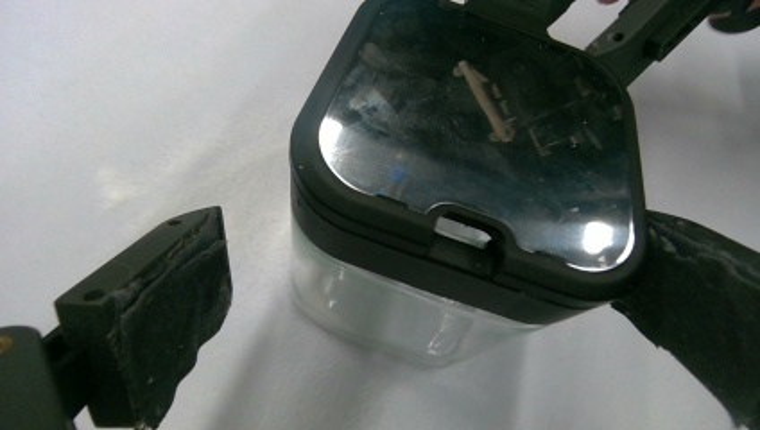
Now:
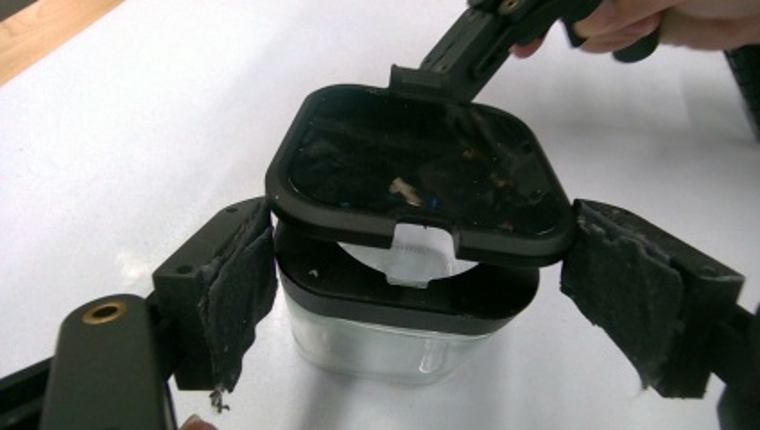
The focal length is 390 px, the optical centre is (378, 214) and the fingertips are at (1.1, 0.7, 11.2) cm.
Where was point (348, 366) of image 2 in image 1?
[346, 327]
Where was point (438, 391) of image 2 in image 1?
[445, 376]
